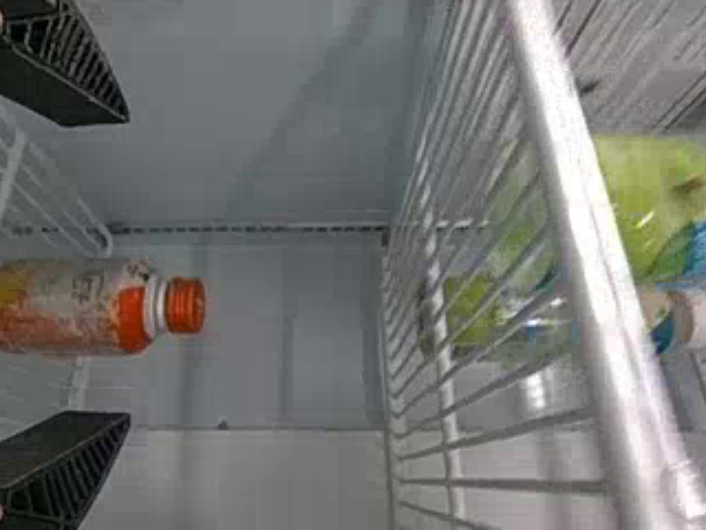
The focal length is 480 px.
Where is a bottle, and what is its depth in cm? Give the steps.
Location: (78, 308)
Edges: (93, 259), (93, 354)
Size in the image = 354 − 259 = 95 px
Real size ≈ 6.0 cm
Depth = focal length × real size ÷ size in the image = 480 × 6.0 ÷ 95 = 30.3 cm
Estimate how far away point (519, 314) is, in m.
0.150
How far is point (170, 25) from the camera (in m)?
0.266
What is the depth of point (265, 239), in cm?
49.6
